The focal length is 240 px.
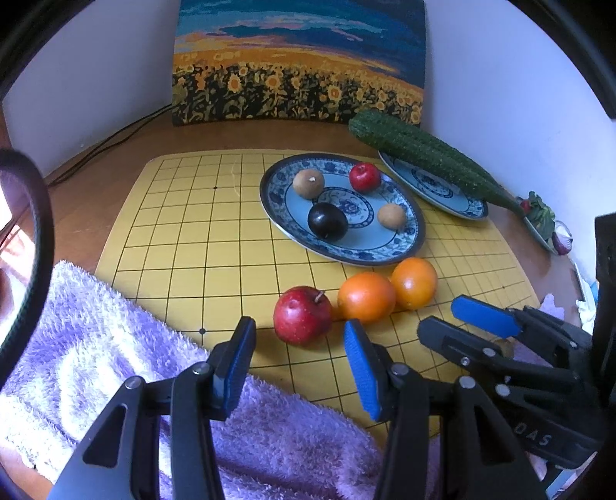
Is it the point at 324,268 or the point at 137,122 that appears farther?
the point at 137,122

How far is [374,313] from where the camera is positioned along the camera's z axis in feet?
0.40

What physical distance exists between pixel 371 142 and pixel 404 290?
0.644ft

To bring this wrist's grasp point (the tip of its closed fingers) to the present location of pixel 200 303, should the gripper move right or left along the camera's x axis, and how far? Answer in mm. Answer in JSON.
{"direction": "left", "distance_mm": 59}

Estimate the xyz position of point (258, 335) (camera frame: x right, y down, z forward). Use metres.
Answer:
(-0.022, 0.041, 0.127)

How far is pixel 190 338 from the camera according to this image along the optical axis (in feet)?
0.39

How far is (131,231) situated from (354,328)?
0.585 feet

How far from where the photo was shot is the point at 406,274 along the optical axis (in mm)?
134

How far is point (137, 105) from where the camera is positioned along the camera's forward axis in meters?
0.28

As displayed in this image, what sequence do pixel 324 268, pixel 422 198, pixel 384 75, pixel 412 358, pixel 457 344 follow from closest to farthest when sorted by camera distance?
pixel 457 344 < pixel 412 358 < pixel 324 268 < pixel 422 198 < pixel 384 75

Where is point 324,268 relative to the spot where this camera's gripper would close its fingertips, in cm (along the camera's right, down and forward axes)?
(1.9, -3.1, 3.1)

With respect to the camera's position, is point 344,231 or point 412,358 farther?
point 344,231

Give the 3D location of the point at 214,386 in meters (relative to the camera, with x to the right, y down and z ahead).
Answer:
(-0.028, 0.042, 0.068)

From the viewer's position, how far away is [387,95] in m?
0.35

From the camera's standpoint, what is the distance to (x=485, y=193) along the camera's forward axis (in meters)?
0.23

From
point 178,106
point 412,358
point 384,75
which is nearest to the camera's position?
point 412,358

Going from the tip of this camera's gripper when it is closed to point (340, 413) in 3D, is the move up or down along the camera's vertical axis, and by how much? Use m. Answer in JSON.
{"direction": "down", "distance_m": 0.042}

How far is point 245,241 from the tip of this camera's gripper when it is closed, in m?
0.07

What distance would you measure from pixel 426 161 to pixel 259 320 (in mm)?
258

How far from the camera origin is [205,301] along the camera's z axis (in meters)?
0.13

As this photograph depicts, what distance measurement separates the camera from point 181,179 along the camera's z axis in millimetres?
203

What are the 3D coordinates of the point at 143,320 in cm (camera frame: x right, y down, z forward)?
(-8.5, 3.2, 10.7)

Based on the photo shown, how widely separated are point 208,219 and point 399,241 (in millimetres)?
155

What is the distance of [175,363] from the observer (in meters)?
0.10

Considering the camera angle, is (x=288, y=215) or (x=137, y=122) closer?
(x=288, y=215)

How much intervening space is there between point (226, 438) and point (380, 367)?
3.02 inches

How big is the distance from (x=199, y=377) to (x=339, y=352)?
0.08 metres
